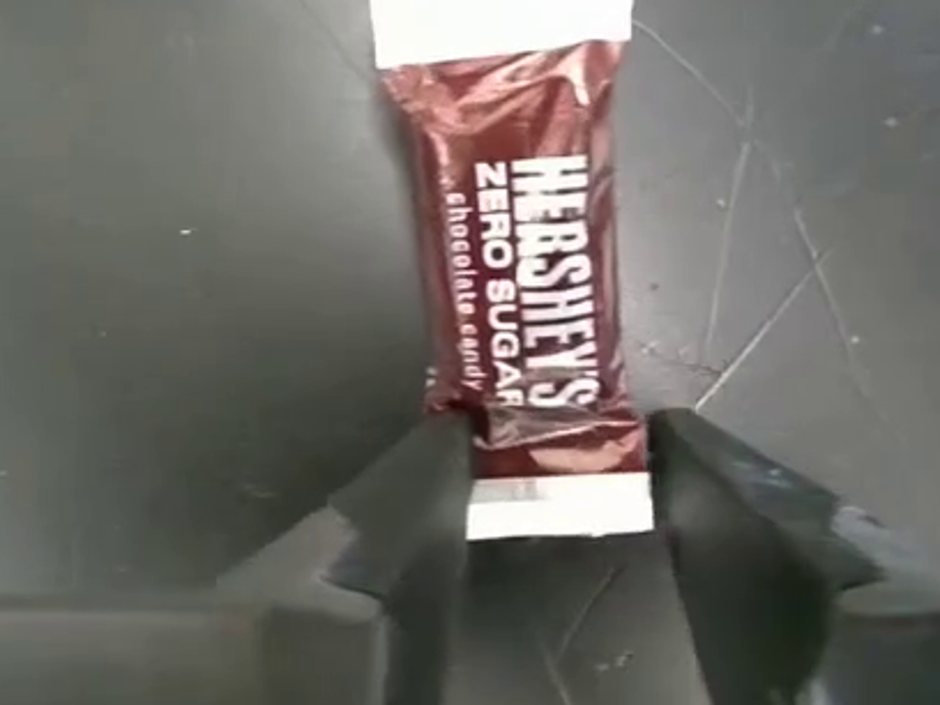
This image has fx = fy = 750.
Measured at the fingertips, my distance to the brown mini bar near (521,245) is 3.2 centimeters.
